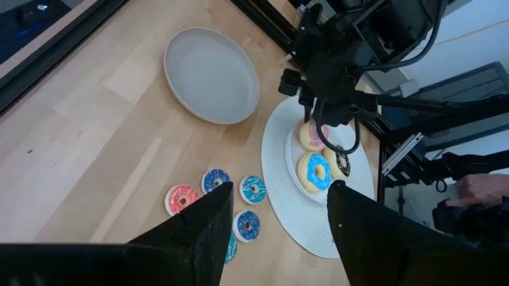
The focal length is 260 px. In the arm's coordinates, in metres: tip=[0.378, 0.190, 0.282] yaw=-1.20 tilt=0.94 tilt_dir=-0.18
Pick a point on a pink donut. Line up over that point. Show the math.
Pink donut: pixel (183, 195)
Where the gripper would land: (134, 234)
Offset right in the picture ≈ 0.054 m
Offset up in the picture ≈ 0.055 m
Picture right, in the arm's axes = (cos(yaw), sin(yaw)) = (cos(-1.20), sin(-1.20)) = (0.362, -0.932)
Picture up, in the arm's axes = (-sin(yaw), cos(yaw)) = (0.932, 0.362)
Move = offset right * picture right + offset up * picture up = 0.054 * (0.362, -0.932) + 0.055 * (0.932, 0.362) = (0.071, -0.030) m
Goal = tip + move = (0.378, 0.190) + (0.071, -0.030) = (0.449, 0.160) m
Distance to move = sqrt(0.071^2 + (-0.030)^2) = 0.077 m
Lined up before the move (within 0.02 m)? 0.077 >= 0.02, so no
